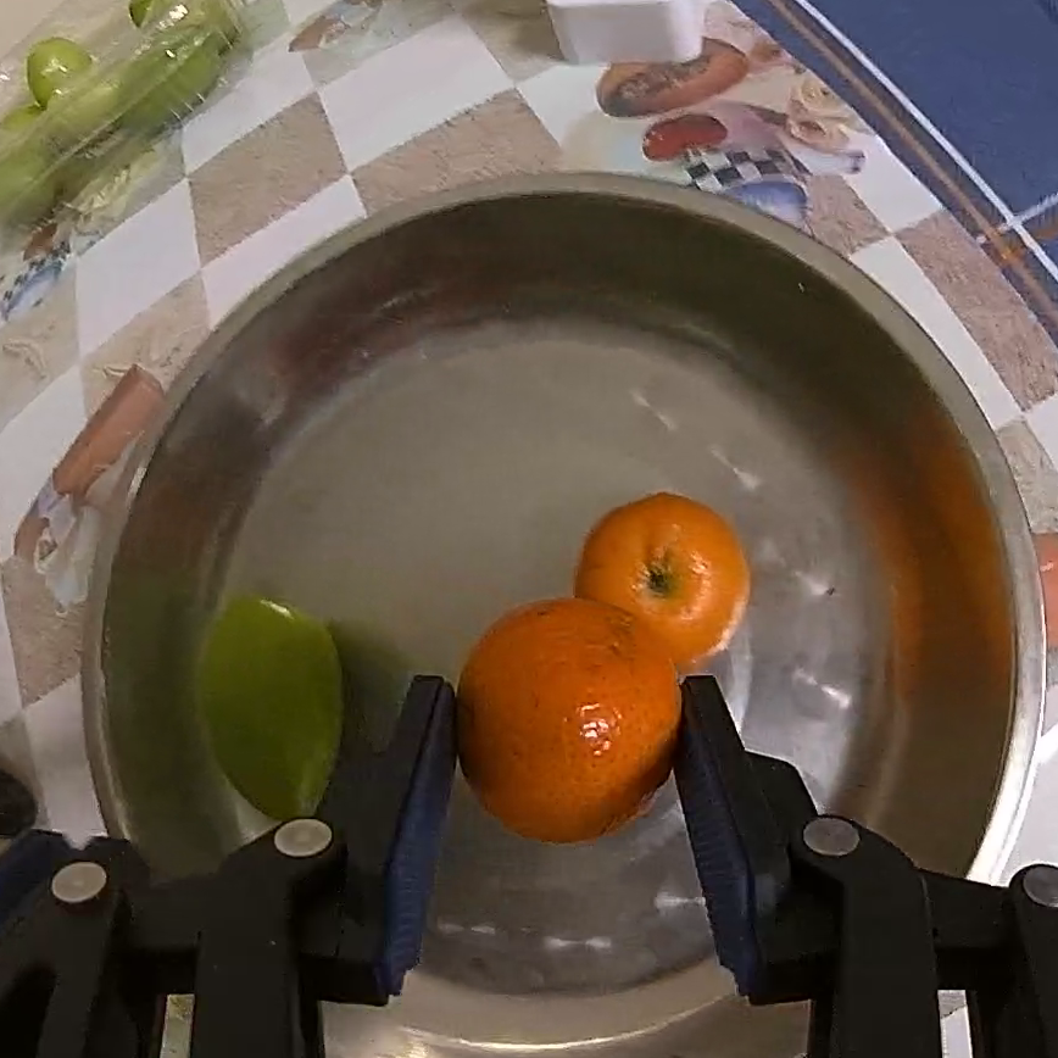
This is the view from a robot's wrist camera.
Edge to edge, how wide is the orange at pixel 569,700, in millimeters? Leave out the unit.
34
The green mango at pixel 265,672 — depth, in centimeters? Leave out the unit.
16.3
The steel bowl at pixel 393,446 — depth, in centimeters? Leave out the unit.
20.2
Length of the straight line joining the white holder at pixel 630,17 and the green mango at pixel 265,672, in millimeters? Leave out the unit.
220
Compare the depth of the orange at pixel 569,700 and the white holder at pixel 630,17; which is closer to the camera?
orange
